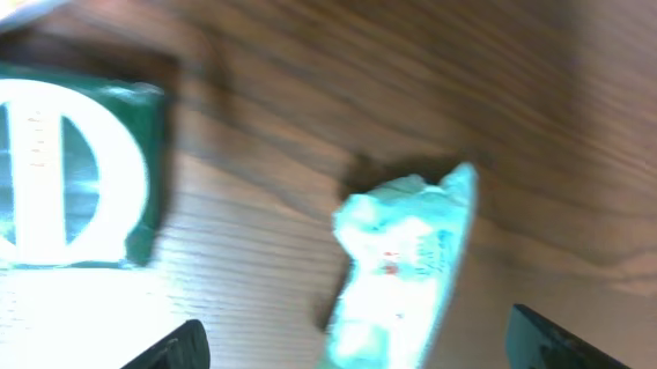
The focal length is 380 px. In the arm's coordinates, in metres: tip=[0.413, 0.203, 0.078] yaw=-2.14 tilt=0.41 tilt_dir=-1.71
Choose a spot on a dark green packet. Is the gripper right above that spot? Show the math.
Dark green packet: at (73, 127)
Going straight down, the gripper lands at: (279, 238)
Gap right in the image ≈ -0.065 m
Gap up in the image ≈ 0.051 m
Image right, in the arm's axes = (cos(yaw), sin(yaw)) = (cos(-2.14), sin(-2.14)) = (-0.539, -0.842)
Image up, in the arm's axes = (-sin(yaw), cos(yaw)) = (0.842, -0.539)
Move = gap right * image right + gap up * image up = -0.065 * (-0.539, -0.842) + 0.051 * (0.842, -0.539) = (0.078, 0.027) m
Goal = tip + move = (0.413, 0.203) + (0.078, 0.027) = (0.491, 0.230) m
Distance to move = sqrt(0.078^2 + 0.027^2) = 0.083 m
Lined up (within 0.02 m)? 0.083 >= 0.02, so no
